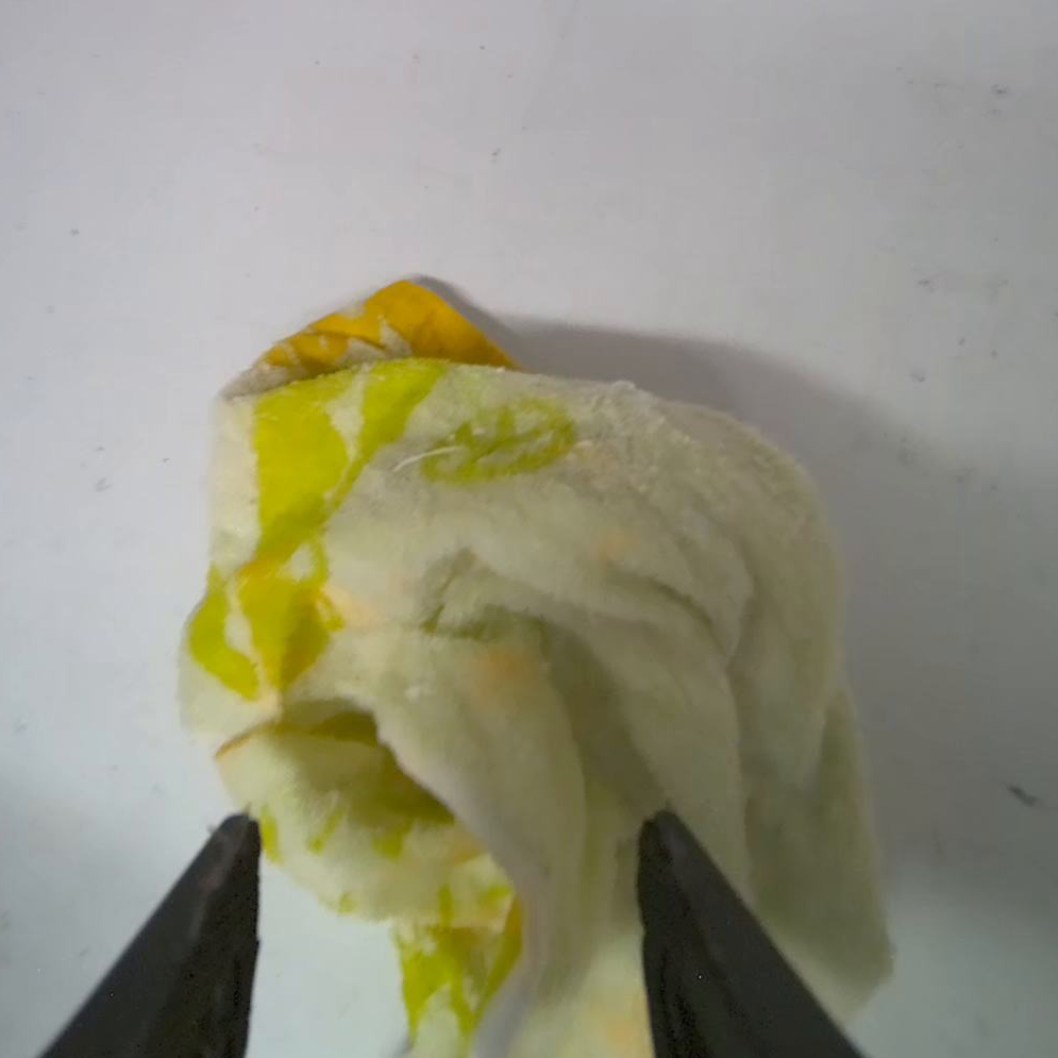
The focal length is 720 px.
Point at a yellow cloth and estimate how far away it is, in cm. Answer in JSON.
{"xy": [537, 563], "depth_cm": 13.5}
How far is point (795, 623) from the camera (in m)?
0.136
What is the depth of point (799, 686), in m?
0.135
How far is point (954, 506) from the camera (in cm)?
18.9
